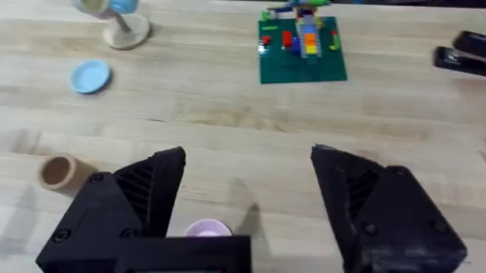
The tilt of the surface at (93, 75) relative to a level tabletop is 3°.
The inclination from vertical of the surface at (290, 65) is 89°.
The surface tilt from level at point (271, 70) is 2°.
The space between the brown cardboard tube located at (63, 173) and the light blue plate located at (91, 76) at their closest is 14.8 cm.
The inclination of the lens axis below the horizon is 65°.
